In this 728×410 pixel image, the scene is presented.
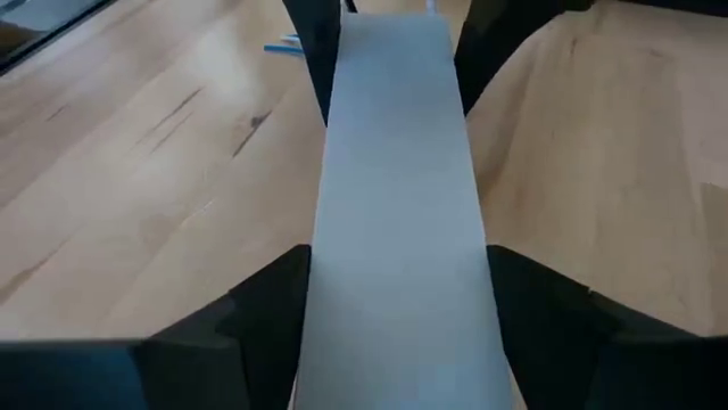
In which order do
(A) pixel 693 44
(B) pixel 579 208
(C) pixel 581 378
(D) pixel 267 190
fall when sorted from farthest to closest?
(A) pixel 693 44, (D) pixel 267 190, (B) pixel 579 208, (C) pixel 581 378

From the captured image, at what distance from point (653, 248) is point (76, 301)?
243mm

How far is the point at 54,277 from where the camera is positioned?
16.3 cm

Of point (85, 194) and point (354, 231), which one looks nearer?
point (354, 231)

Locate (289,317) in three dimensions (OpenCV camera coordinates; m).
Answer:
(-0.018, 0.026, 0.087)

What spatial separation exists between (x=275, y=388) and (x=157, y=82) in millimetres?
235

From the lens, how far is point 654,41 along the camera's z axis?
248mm

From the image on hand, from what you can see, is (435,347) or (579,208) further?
(579,208)

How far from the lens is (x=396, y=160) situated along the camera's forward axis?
4.99 inches

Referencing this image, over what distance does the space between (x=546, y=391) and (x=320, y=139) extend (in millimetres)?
163

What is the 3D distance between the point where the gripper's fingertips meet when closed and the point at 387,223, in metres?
0.014

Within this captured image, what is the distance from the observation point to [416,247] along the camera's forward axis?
0.108 meters

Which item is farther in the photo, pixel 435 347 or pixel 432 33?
pixel 432 33

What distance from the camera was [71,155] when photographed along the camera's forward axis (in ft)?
0.681

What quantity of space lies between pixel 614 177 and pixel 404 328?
149 millimetres

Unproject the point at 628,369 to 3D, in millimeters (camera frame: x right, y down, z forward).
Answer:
(39, 24, 55)

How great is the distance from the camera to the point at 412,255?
10.7cm

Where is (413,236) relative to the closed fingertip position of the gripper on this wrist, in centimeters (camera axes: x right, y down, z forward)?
(0.4, -1.0, 0.1)

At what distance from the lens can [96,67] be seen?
25.9 centimetres

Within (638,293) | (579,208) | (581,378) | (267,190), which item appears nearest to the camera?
(581,378)

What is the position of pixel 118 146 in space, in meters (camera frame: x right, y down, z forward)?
(-0.140, -0.034, 0.209)

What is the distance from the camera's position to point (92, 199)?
0.617ft

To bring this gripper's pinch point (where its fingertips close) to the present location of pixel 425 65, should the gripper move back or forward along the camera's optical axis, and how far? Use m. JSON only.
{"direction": "forward", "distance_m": 0.045}

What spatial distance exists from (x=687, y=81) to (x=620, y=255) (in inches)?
5.89

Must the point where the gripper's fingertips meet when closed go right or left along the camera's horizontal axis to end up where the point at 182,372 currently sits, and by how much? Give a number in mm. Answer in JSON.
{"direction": "left", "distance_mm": 34}

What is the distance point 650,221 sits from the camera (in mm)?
159

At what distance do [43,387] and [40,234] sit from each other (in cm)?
18.6
